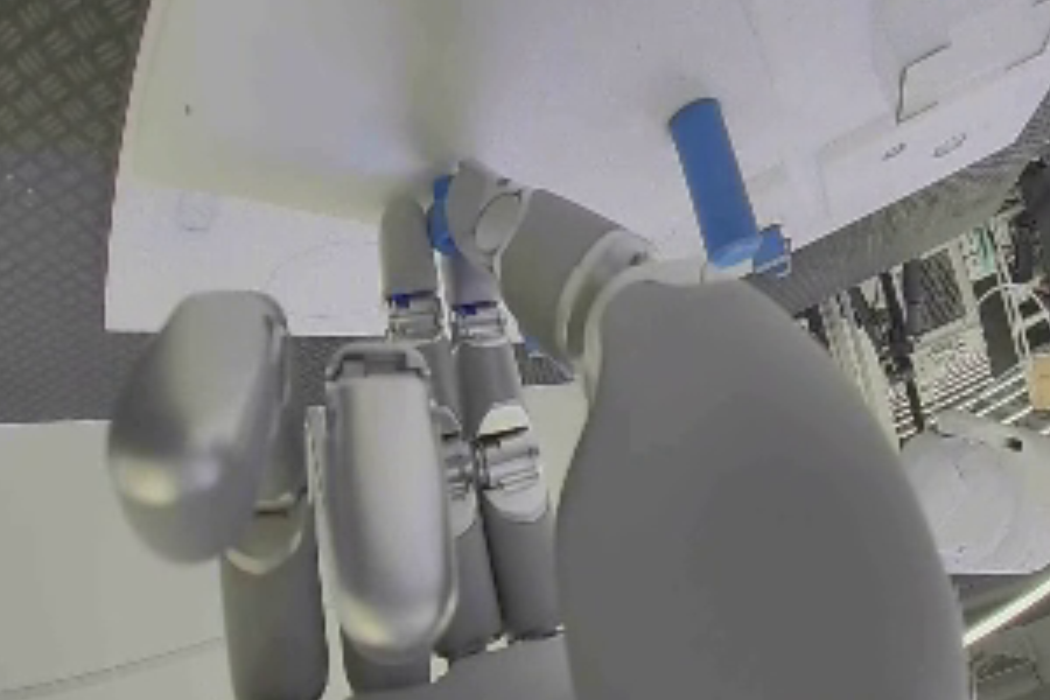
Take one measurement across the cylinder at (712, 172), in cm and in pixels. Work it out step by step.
True size ≈ 4.3 cm
Opposite edges: (692, 102), (738, 263)
Apparent size = √((738 − 692)² + (263 − 102)²) = 167 px
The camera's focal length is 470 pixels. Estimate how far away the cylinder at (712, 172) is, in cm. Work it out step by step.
Depth = focal length × true size / apparent size = 470 × 4.3 / 167 = 12.1 cm
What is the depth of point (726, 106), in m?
0.150
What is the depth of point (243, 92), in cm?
8.2
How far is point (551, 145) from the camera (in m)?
0.144
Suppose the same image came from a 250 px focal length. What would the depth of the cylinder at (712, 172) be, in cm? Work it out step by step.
Depth = focal length × true size / apparent size = 250 × 4.3 / 167 = 6.4 cm
